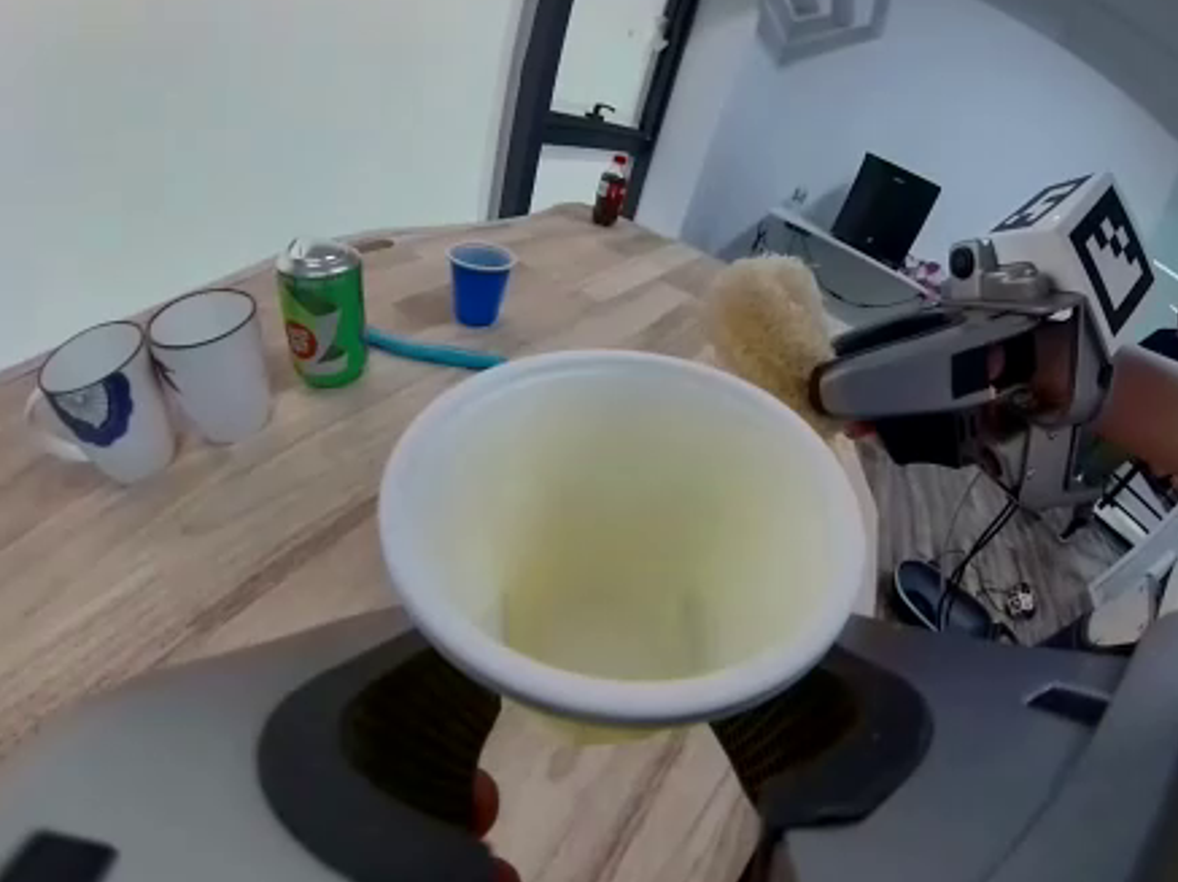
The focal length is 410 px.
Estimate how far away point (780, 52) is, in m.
2.00
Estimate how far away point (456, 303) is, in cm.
42.7
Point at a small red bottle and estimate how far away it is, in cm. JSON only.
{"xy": [610, 195], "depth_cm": 86.5}
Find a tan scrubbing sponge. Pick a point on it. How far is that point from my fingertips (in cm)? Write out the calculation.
Where the fingertips would meet: pixel (620, 581), depth: about 11.0 cm
Tan scrubbing sponge: pixel (766, 308), depth: about 16.2 cm
Ahead = object depth - fingertip depth = 16.2 - 11.0 = 5.2 cm
Right of the fingertips: about 6.6 cm
Down from the fingertips: about -8.9 cm
Distance = sqrt(ahead^2 + right^2 + down^2) = sqrt(5.2^2 + 6.6^2 + (-8.9)^2) = 12.2 cm
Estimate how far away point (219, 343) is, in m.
0.20
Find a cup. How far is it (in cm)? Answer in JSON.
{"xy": [227, 395], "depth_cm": 22.0}
